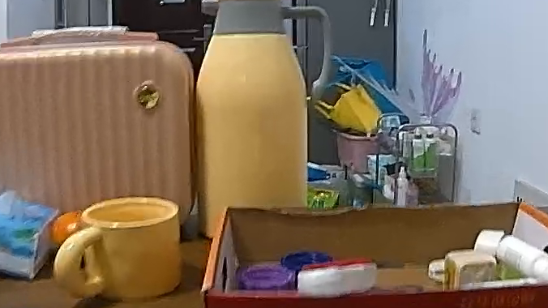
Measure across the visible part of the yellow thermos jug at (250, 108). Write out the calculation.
True span ≈ 13.3 cm
Edges: (197, 108), (306, 108)
Span in the image = 306 - 197 = 109 px
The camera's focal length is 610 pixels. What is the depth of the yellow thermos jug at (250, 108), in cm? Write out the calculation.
Depth = focal length * true span / span in the image = 610 * 13.3 / 109 = 74.4 cm
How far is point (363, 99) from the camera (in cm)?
289.8
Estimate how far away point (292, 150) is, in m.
0.74
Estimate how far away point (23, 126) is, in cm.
69.4
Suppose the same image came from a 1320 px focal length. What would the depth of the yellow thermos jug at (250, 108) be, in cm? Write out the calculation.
Depth = focal length * true span / span in the image = 1320 * 13.3 / 109 = 161.1 cm
